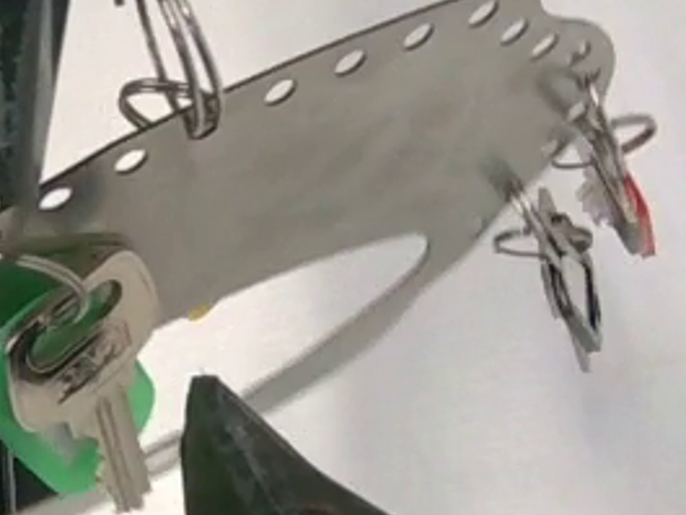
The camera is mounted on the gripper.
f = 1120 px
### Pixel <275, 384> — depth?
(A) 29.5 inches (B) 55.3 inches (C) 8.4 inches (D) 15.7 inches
D

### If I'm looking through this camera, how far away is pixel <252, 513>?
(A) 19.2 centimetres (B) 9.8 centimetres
B

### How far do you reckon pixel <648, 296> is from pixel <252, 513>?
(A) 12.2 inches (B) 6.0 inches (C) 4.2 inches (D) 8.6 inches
A

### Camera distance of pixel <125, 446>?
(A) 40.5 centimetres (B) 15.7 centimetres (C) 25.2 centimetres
B

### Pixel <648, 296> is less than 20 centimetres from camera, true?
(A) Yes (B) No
B

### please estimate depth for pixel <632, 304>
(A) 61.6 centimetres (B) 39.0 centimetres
B

